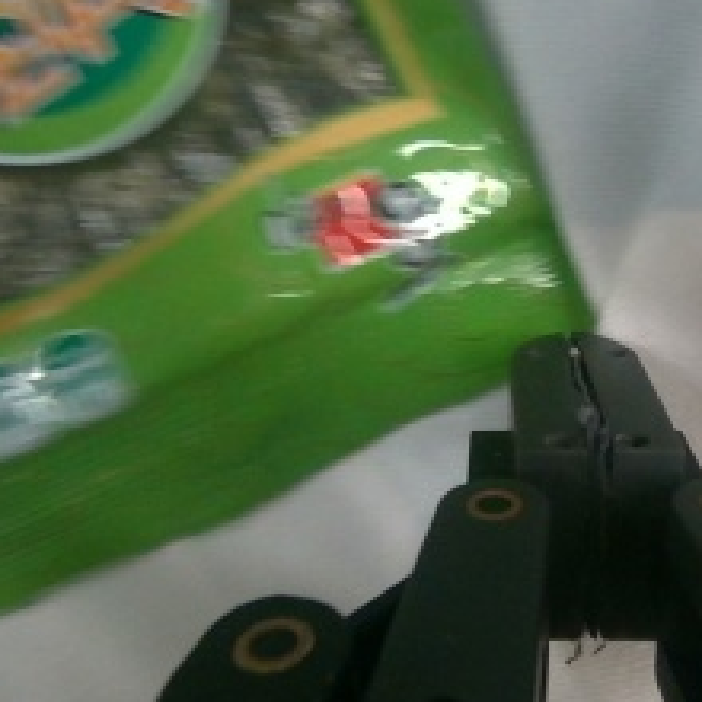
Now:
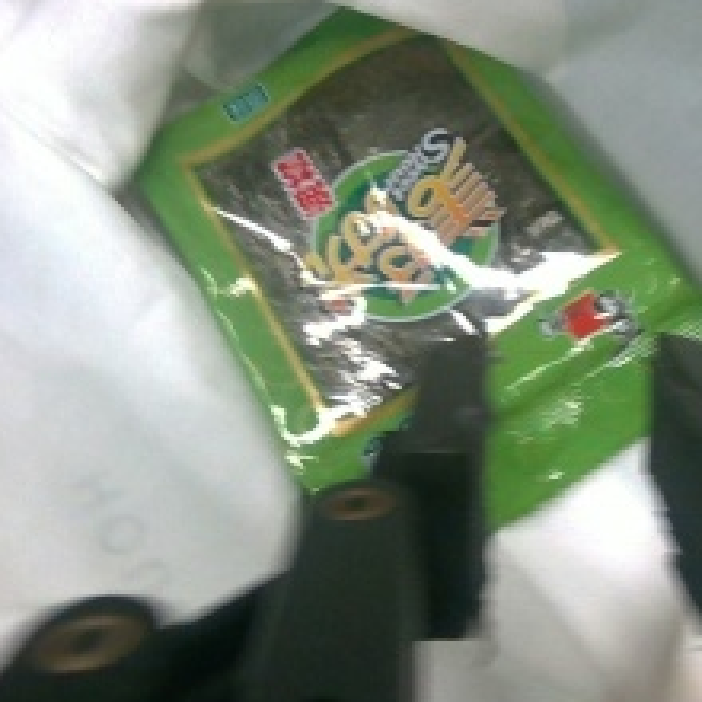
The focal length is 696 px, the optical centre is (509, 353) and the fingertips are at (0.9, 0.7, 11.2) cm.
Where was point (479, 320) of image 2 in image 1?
[151, 190]
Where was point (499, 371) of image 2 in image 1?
[183, 298]
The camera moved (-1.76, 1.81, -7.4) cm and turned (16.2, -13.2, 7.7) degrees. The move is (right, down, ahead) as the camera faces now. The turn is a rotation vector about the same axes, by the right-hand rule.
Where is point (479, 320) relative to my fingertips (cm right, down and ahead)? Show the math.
In image 1: (151, 190)
Lens distortion: small
Corrected for the turn = (151, 190) rotated by (-16.2, 13.2, -7.7) degrees = (336, 429)
Parallax in x = 336 − 479 = -143 px
Pixels from centre = 336 − 509 = -173 px
Depth = (focal length × move right − pixels from centre × move ahead) / parallax = (696 × (-1.76) − (-173) × (-7.4)) / (-143) = (-1224.96 − 1280.2) / (-143) = -2505.16 / (-143) = 17.5 cm
Right of the camera = (x − centre x) × depth / focal length = (479 − 509) × 17.5 / 696 = -0.8 cm
Down from the camera = (y − centre y) × depth / focal length = (320 − 353) × 17.5 / 696 = -0.8 cm
From the fingertips = (right, down, depth) − fingertips = (-0.8, -0.8, 17.5) − (0.9, 0.7, 11.2) = (-1.7, -1.5, 6.3) cm
Is that point where the fingertips would close? no
